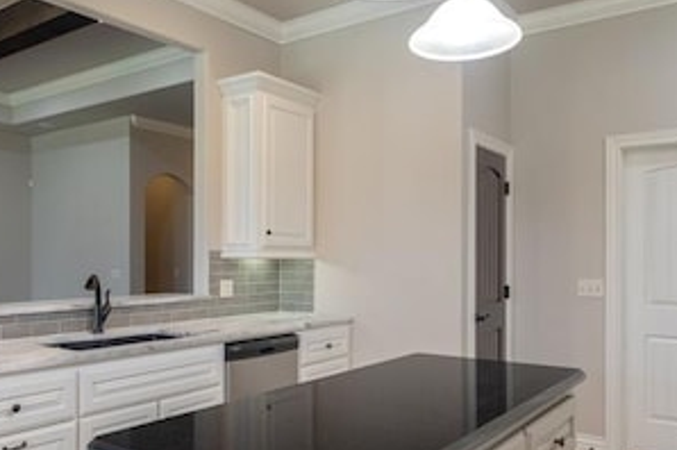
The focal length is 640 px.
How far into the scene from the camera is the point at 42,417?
244 centimetres

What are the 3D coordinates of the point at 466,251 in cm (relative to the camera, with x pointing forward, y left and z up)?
(399, -78, -16)

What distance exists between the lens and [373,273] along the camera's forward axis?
4313 mm

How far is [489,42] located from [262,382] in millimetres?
2240

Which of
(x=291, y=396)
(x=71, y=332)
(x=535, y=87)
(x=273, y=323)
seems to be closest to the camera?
(x=291, y=396)

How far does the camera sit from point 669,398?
421 cm

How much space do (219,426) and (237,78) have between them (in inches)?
116

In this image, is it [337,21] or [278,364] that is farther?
[337,21]

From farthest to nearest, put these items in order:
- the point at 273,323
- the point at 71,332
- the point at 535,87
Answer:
the point at 535,87 → the point at 273,323 → the point at 71,332

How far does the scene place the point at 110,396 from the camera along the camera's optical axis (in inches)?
106

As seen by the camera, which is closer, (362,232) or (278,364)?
(278,364)

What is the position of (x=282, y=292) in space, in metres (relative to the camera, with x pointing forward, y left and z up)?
(4.73, 0.43, -0.50)

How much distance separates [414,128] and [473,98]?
1.34 ft

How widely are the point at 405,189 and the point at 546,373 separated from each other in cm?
209

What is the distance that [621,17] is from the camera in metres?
4.33

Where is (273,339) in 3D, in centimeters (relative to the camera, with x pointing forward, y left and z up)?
(366, 38, -67)

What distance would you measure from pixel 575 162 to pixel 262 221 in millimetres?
2170

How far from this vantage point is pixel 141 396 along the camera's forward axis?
285cm

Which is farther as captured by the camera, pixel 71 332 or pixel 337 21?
pixel 337 21

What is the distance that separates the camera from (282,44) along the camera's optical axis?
4775mm

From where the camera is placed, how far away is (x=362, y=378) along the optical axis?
218 cm

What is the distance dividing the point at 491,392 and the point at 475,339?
7.11 ft

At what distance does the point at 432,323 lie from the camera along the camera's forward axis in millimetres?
4057
